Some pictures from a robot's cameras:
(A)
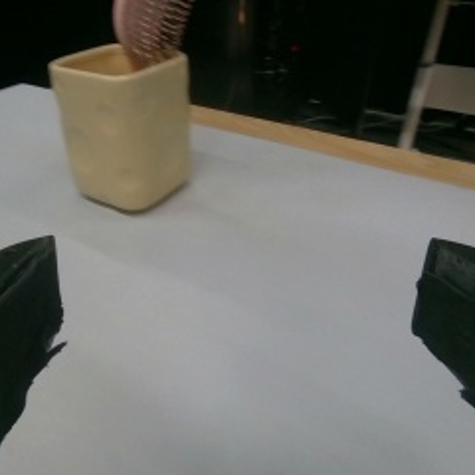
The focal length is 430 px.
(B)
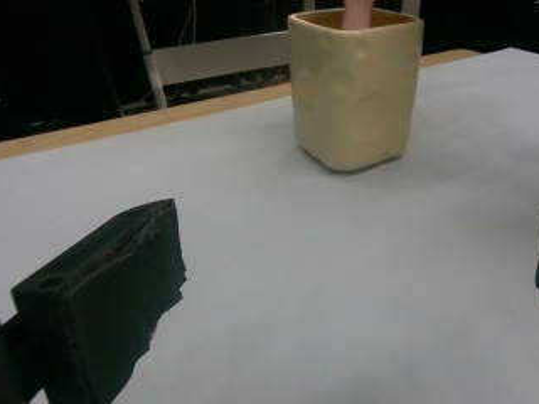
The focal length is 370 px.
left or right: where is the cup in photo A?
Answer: Left.
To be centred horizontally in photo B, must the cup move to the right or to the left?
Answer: Left.
